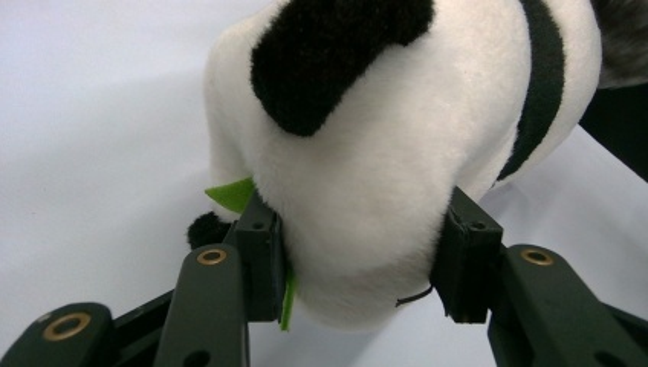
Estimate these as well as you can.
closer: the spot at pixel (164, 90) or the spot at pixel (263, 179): spot at pixel (263, 179)
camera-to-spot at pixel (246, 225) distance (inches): 3
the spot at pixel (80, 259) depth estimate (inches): 5
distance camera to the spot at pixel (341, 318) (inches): 4
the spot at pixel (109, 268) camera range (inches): 5
